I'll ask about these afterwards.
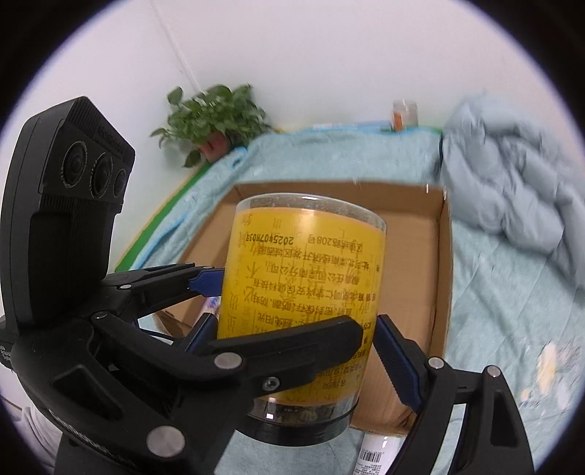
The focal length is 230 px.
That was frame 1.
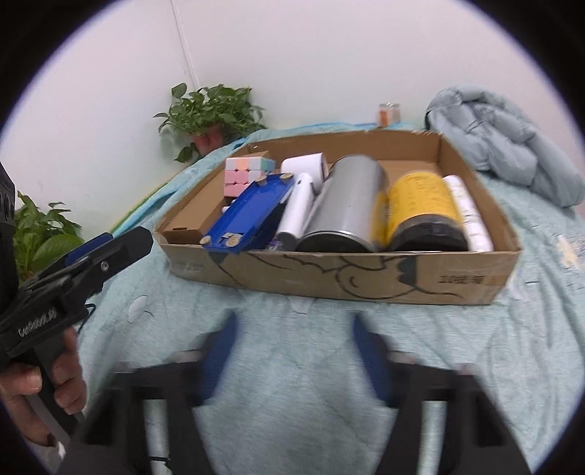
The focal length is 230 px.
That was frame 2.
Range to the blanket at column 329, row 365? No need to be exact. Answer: 18 centimeters
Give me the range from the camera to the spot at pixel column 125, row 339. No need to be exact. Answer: 24 centimeters
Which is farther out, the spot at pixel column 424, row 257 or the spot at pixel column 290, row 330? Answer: the spot at pixel column 290, row 330
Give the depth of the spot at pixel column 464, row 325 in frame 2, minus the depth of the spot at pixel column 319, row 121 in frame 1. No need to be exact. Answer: -65 centimeters
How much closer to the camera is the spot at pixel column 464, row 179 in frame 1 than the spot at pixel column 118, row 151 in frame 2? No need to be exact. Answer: 31 centimeters
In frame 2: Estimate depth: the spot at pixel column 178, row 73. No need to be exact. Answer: 74 centimeters
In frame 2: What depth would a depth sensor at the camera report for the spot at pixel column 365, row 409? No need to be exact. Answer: 14 centimeters
